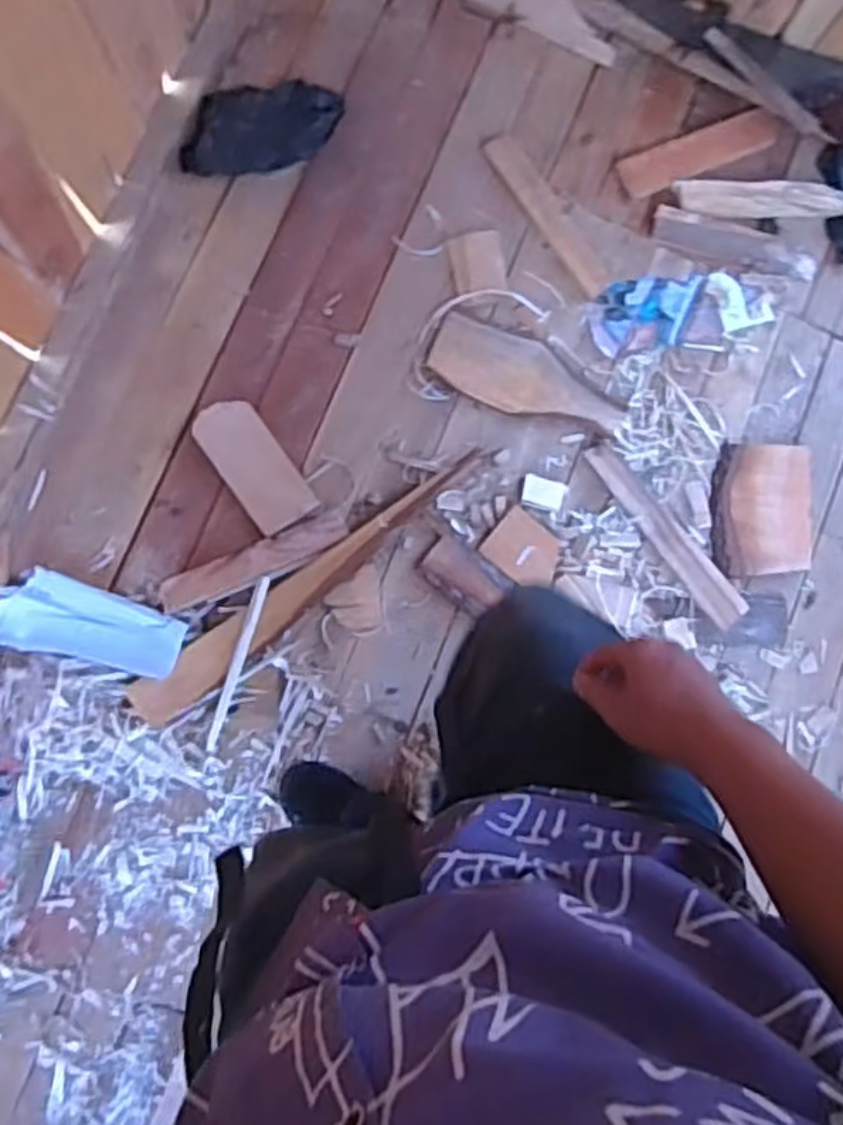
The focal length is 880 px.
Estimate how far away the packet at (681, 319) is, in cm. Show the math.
Edge pixels: (587, 322), (774, 304)
Physical span ~ 31.4 cm
Span in the image = sqrt((774 - 587)**2 + (322 - 304)**2) = 188 px
Distance = focal length * physical span / span in the image = 880 * 31.4 / 188 = 147.0 cm
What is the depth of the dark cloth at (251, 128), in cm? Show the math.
Edge pixels: (186, 137), (341, 119)
Physical span ~ 24.1 cm
Span in the image = sqrt((341 - 186)**2 + (137 - 119)**2) = 156 px
Distance = focal length * physical span / span in the image = 880 * 24.1 / 156 = 135.9 cm
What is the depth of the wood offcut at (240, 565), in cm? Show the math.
Edge pixels: (159, 606), (347, 521)
Physical span ~ 30.4 cm
Span in the image = sqrt((347 - 159)**2 + (606 - 521)**2) = 206 px
Distance = focal length * physical span / span in the image = 880 * 30.4 / 206 = 129.9 cm
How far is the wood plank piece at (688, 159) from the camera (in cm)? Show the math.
Edge pixels: (621, 184), (780, 120)
Physical span ~ 29.4 cm
Span in the image = sqrt((780 - 621)**2 + (184 - 120)**2) = 171 px
Distance = focal length * physical span / span in the image = 880 * 29.4 / 171 = 151.3 cm
